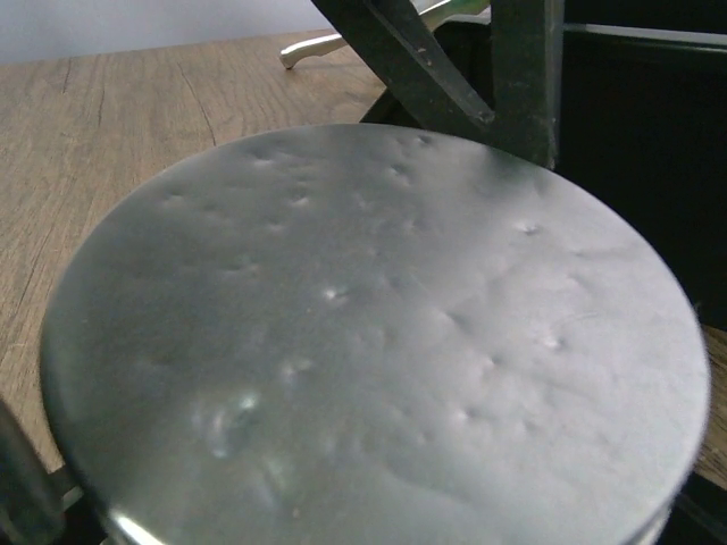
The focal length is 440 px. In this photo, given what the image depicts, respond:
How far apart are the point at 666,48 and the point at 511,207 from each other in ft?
0.22

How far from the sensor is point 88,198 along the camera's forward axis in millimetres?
209

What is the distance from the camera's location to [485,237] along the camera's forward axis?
0.06m

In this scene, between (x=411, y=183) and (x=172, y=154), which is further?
(x=172, y=154)

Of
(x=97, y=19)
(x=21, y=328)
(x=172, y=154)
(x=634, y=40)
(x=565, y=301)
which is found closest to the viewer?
(x=565, y=301)

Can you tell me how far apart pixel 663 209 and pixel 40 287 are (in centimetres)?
20.6

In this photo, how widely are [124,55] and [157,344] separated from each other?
0.46 meters

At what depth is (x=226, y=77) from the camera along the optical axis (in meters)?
0.35

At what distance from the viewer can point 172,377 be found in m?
0.05

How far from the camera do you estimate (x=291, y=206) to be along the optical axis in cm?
6.8

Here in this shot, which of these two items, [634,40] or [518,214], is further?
[634,40]

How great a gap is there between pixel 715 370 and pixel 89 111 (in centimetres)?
36.2

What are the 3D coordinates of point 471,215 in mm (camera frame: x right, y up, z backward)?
(17, 9, -66)

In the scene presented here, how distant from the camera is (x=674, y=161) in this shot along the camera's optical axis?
0.368 feet

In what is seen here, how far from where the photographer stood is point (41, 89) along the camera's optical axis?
1.112 feet

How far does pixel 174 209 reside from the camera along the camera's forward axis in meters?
0.07

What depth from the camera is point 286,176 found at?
0.07 meters

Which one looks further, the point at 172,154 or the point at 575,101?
the point at 172,154

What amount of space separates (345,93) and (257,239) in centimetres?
27.9

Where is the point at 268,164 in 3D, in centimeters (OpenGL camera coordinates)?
(-1.6, 1.9, -7.6)

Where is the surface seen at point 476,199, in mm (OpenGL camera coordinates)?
(18, 11, -69)

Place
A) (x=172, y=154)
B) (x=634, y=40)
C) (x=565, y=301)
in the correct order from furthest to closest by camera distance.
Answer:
(x=172, y=154) → (x=634, y=40) → (x=565, y=301)

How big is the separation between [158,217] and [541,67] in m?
0.07
